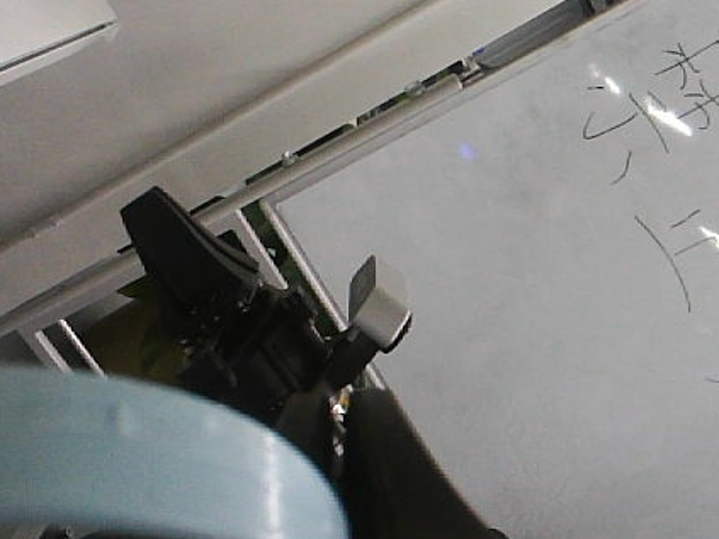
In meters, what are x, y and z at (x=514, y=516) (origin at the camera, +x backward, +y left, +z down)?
(-1.359, -0.245, 0.391)

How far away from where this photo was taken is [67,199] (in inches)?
60.74

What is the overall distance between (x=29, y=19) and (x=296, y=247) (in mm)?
471

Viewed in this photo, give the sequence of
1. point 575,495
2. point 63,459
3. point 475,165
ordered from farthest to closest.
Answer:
1. point 575,495
2. point 475,165
3. point 63,459

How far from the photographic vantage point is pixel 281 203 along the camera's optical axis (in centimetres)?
121.1

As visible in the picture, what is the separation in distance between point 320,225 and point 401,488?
1.122 m

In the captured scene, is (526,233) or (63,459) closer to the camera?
(63,459)

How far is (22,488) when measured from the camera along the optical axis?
59 millimetres

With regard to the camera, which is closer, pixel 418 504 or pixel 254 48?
pixel 418 504

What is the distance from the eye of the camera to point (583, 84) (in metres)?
1.140

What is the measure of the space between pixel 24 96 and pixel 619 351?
108.2 centimetres

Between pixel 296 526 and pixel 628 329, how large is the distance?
125.3 cm

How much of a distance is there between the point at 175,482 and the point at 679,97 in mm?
1195

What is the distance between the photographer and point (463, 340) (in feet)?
4.114

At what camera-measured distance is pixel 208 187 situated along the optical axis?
1.533 m

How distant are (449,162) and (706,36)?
372mm

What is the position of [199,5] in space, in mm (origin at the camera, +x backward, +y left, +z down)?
(-1404, 270, -446)

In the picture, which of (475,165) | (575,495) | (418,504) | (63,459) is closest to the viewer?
(63,459)

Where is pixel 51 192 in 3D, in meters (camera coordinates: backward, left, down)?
(-1.537, 0.566, -0.141)

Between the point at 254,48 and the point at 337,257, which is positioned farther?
the point at 254,48

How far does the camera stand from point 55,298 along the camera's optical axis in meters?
1.257

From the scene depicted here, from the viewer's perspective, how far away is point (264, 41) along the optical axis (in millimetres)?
1432

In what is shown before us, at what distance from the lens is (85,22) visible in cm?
111.1
